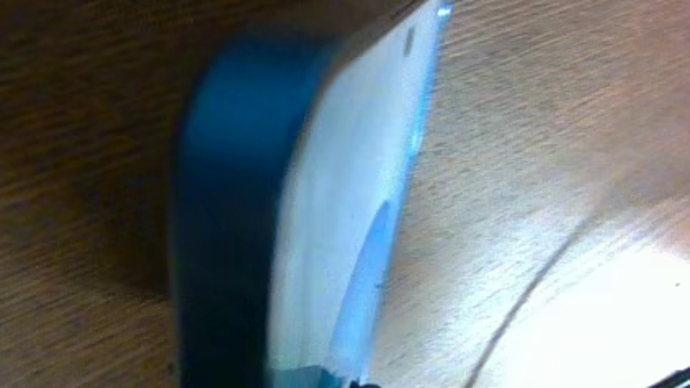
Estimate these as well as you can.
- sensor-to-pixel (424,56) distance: 10.1 cm
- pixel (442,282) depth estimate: 15.5 cm
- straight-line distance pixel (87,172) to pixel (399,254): 8.1 cm
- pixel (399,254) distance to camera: 13.5 cm
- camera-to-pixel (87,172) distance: 7.3 cm
